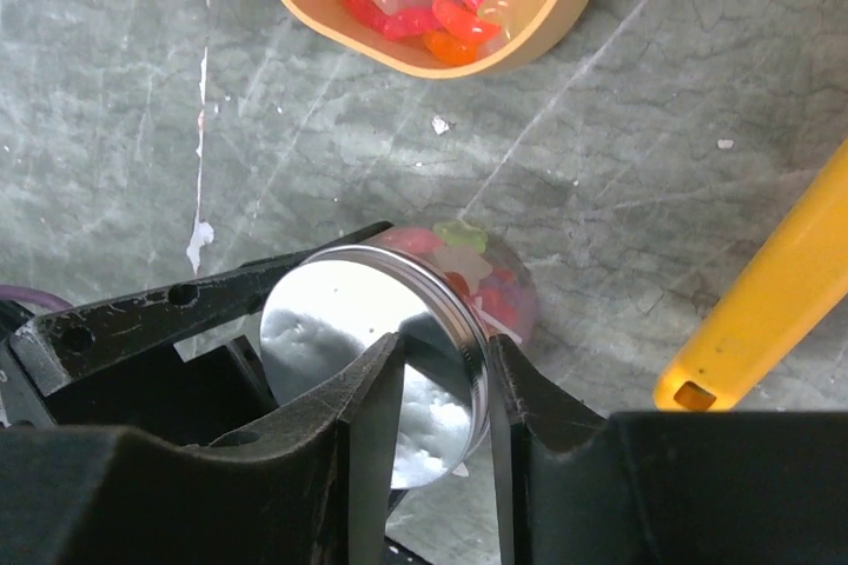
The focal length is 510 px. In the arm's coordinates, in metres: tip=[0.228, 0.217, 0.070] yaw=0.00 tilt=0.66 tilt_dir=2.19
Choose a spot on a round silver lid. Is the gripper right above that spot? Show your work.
Round silver lid: pixel (362, 293)
Where the gripper would land: (446, 344)
Gap right in the image ≈ -0.025 m
Gap up in the image ≈ 0.014 m
Image right, in the arm's axes = (cos(yaw), sin(yaw)) = (cos(0.00), sin(0.00)) = (1.000, 0.000)
Image up, in the arm's axes = (-sin(yaw), cos(yaw)) = (0.000, 1.000)
Move = gap right * image right + gap up * image up = -0.025 * (1.000, 0.000) + 0.014 * (0.000, 1.000) = (-0.025, 0.014) m
Target = tip + move = (0.228, 0.217) + (-0.025, 0.014) = (0.203, 0.231) m
Distance to move = sqrt((-0.025)^2 + 0.014^2) = 0.029 m
Lined up (within 0.02 m)? 0.029 >= 0.02, so no
